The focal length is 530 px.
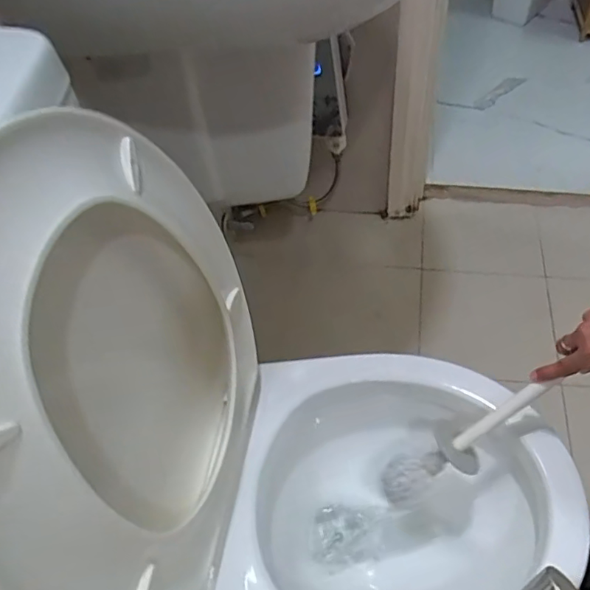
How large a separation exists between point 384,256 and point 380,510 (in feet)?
2.53

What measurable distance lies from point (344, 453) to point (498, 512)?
235 mm

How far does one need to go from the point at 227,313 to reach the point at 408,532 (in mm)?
411

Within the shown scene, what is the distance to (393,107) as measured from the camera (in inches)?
46.31

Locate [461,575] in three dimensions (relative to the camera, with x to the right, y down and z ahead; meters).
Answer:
(0.212, 0.357, 0.629)

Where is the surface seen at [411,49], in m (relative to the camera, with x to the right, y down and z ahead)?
(0.239, -0.486, 1.072)

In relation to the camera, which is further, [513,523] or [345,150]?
[345,150]

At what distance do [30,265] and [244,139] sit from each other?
1.831ft

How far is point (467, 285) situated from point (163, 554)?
1026mm

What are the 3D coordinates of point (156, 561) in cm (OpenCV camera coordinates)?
(-10.3, 20.4, 41.0)

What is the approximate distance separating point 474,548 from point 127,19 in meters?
0.71

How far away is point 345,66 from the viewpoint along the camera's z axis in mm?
1058

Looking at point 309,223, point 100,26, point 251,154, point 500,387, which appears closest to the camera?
point 100,26

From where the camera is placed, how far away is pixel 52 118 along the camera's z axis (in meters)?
0.35

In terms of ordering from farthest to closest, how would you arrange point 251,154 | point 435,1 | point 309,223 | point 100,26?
point 309,223 → point 435,1 → point 251,154 → point 100,26

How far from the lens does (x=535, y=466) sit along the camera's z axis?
0.55 m

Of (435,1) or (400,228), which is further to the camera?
(400,228)

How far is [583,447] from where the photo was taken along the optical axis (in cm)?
84.9

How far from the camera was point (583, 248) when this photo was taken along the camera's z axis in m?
1.24

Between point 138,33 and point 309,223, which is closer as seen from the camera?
point 138,33

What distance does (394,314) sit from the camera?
1267 mm

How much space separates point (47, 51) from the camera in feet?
1.37

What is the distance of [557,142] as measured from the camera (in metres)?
1.48
